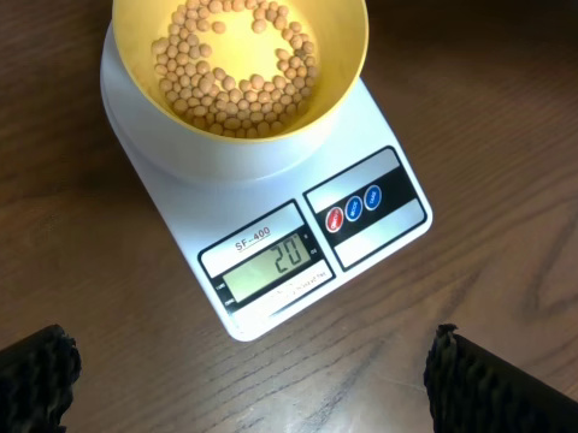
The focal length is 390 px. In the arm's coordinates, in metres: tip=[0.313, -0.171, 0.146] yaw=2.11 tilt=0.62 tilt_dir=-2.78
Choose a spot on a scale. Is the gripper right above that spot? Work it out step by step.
Scale: at (279, 235)
Going straight down, the gripper lands at: (226, 310)
Error right in the picture: about 0.031 m
Error up in the picture: about 0.043 m
Picture right, in the arm's axes = (cos(yaw), sin(yaw)) = (cos(2.11), sin(2.11)) = (-0.513, 0.858)
Picture up, in the arm's axes = (-sin(yaw), cos(yaw)) = (-0.858, -0.513)
Move = error right * picture right + error up * picture up = 0.031 * (-0.513, 0.858) + 0.043 * (-0.858, -0.513) = (-0.053, 0.005) m
Target = tip + move = (0.313, -0.171) + (-0.053, 0.005) = (0.260, -0.166) m
Distance to move = sqrt((-0.053)^2 + 0.005^2) = 0.053 m
Lined up (within 0.02 m)? 0.053 >= 0.02, so no
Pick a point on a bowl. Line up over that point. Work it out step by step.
Bowl: at (332, 19)
Going straight down, the gripper lands at: (226, 310)
Error right in the picture: about 0.051 m
Error up in the picture: about 0.154 m
Picture right, in the arm's axes = (cos(yaw), sin(yaw)) = (cos(2.11), sin(2.11)) = (-0.513, 0.858)
Picture up, in the arm's axes = (-sin(yaw), cos(yaw)) = (-0.858, -0.513)
Move = error right * picture right + error up * picture up = 0.051 * (-0.513, 0.858) + 0.154 * (-0.858, -0.513) = (-0.158, -0.035) m
Target = tip + move = (0.313, -0.171) + (-0.158, -0.035) = (0.155, -0.206) m
Distance to move = sqrt((-0.158)^2 + (-0.035)^2) = 0.162 m
Lined up already (within 0.02 m)? 0.162 >= 0.02, so no
